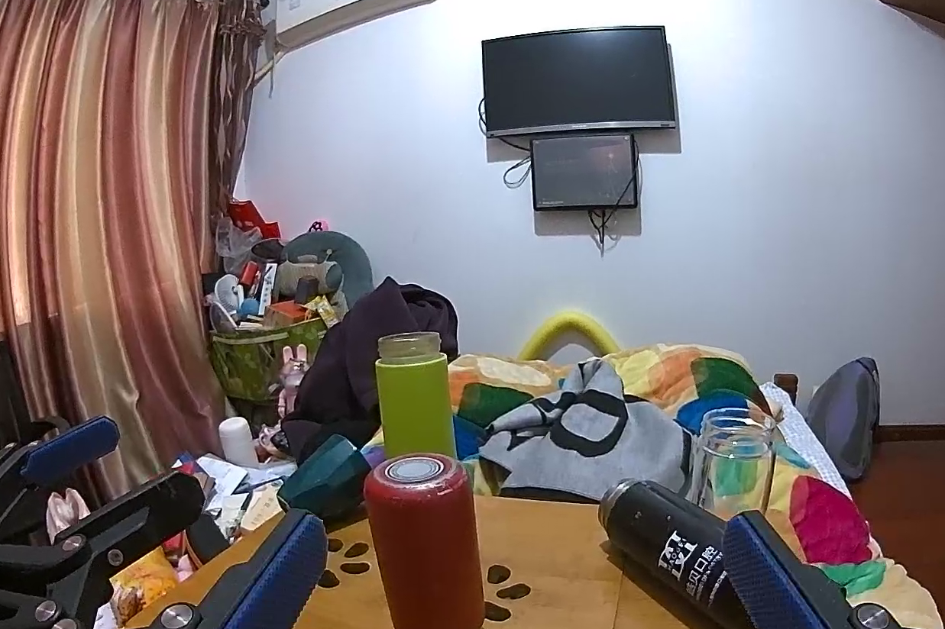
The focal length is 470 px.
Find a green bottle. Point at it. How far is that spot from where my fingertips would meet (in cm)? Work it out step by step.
Where the fingertips would meet: pixel (523, 513), depth ≈ 12.9 cm
Green bottle: pixel (414, 385), depth ≈ 37.7 cm
Forward = object depth − fingertip depth = 37.7 − 12.9 = 24.8 cm
Right of the fingertips ≈ -8.6 cm
Down from the fingertips ≈ -3.5 cm
Distance = √(forward² + right² + down²) = √(24.8² + (-8.6)² + (-3.5)²) = 26.5 cm
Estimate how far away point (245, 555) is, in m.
0.37
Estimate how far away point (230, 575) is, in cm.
7.8
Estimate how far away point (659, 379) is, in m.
1.03
